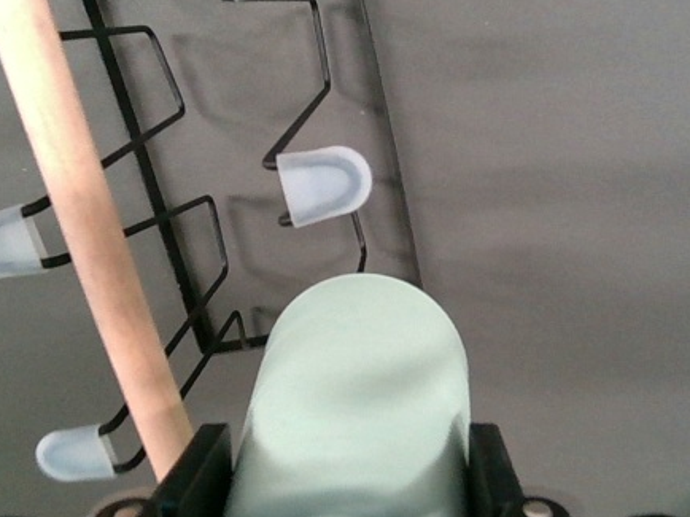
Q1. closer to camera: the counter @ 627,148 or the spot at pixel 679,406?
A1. the counter @ 627,148

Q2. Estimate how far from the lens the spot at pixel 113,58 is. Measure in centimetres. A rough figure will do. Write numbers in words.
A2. thirty-one centimetres

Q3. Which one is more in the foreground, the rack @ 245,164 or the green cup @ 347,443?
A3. the green cup

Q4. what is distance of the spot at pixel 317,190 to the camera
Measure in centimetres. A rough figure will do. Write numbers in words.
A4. seventeen centimetres

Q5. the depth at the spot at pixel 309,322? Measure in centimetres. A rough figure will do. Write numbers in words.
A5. nineteen centimetres

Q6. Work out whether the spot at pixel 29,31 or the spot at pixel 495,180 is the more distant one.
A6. the spot at pixel 495,180

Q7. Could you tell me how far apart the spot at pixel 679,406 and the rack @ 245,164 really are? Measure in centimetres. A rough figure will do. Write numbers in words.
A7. twenty-nine centimetres

